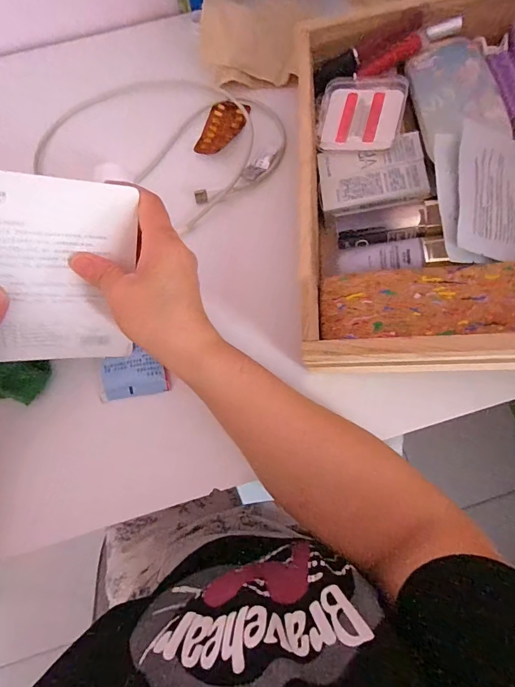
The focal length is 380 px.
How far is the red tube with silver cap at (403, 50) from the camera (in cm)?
35.0
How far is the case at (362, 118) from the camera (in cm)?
35.2
